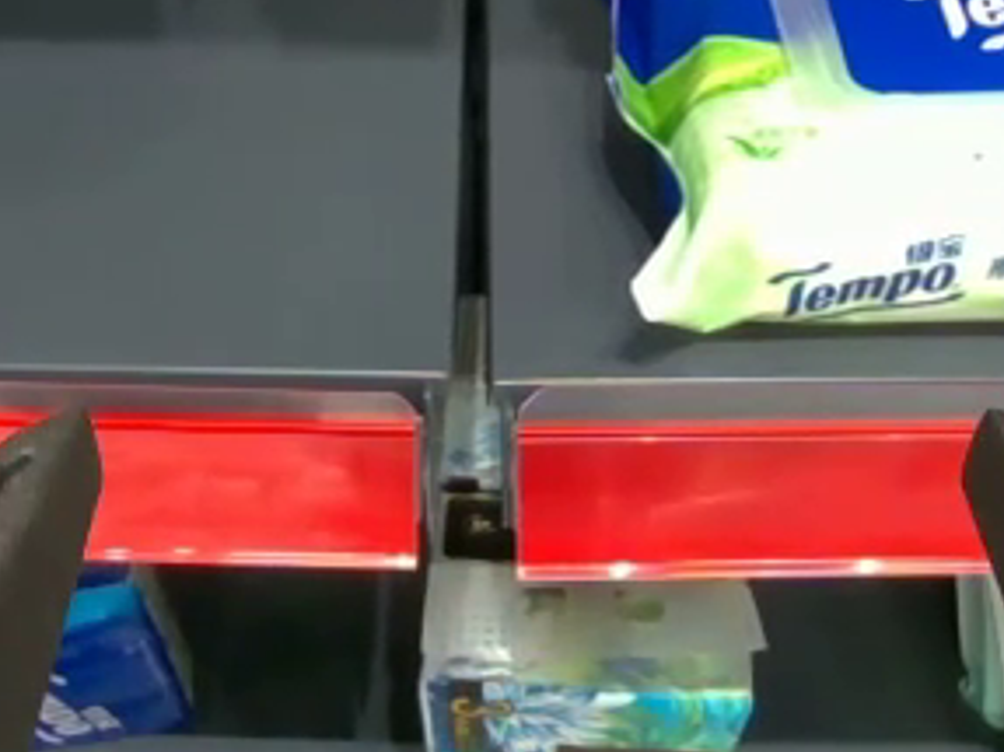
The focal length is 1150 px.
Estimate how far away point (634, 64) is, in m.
0.289
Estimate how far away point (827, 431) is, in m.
0.260
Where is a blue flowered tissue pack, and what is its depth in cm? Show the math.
Location: (585, 687)
Edge pixels: (423, 696), (747, 719)
Size in the image = sqrt((747 - 423)^2 + (719 - 696)^2) = 325 px
Real size ≈ 13.1 cm
Depth = focal length * real size / size in the image = 1150 * 13.1 / 325 = 46.4 cm
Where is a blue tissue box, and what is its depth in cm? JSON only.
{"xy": [117, 694], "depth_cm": 60.6}
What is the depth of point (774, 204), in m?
0.243
